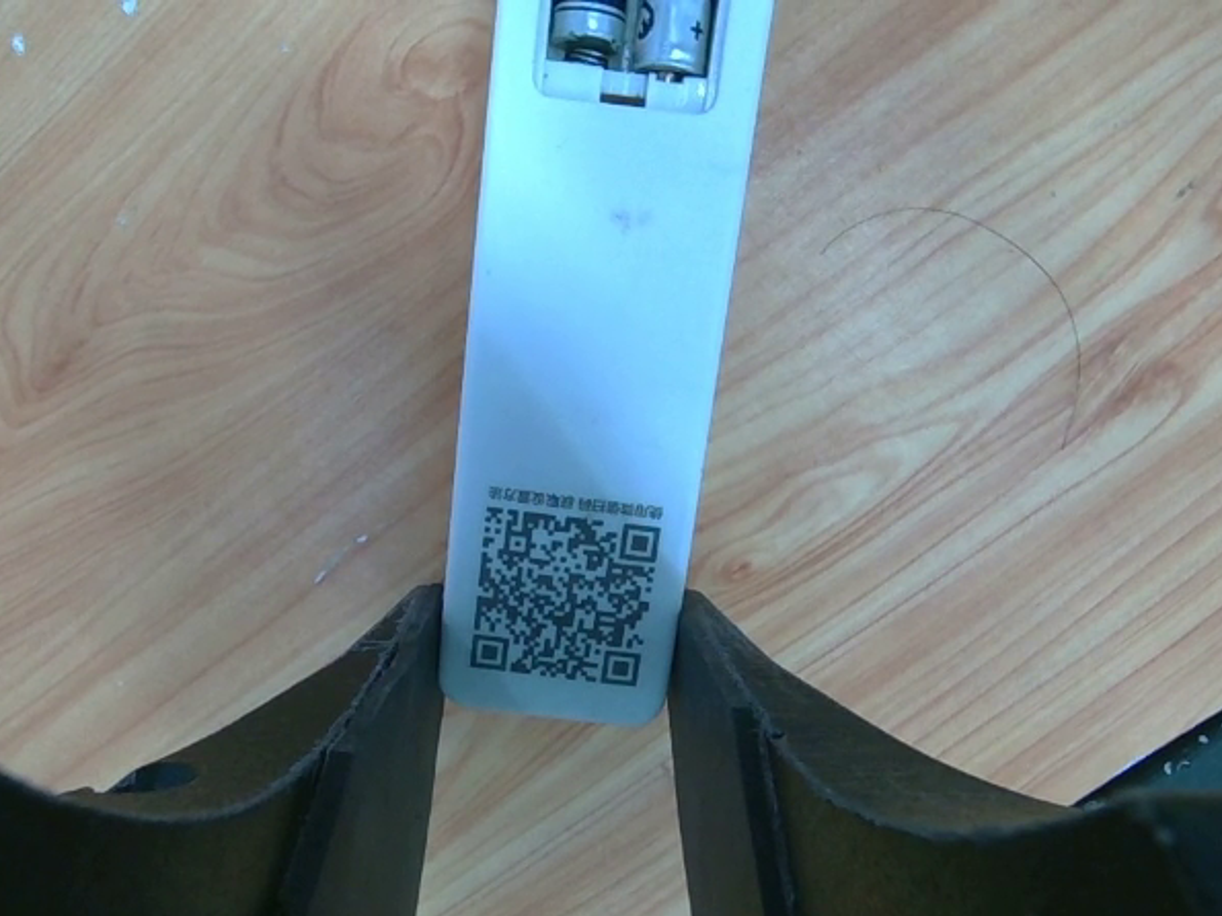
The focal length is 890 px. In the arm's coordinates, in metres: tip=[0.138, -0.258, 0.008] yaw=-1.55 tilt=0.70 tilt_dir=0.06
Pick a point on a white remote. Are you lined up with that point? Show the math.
White remote: pixel (623, 87)
Going straight down, the gripper lands at: (555, 605)
Gap right in the image ≈ 0.009 m
Gap up in the image ≈ 0.076 m
Image right, in the arm's axes = (cos(yaw), sin(yaw)) = (cos(-1.55), sin(-1.55)) = (0.021, -1.000)
Image up, in the arm's axes = (-sin(yaw), cos(yaw)) = (1.000, 0.021)
Move = gap right × image right + gap up × image up = 0.009 × (0.021, -1.000) + 0.076 × (1.000, 0.021) = (0.076, -0.007) m
Target = tip + move = (0.138, -0.258) + (0.076, -0.007) = (0.214, -0.265) m
Length of the move = √(0.076² + (-0.007)²) = 0.076 m
Lined up (within 0.02 m)? 0.076 ≥ 0.02, so no
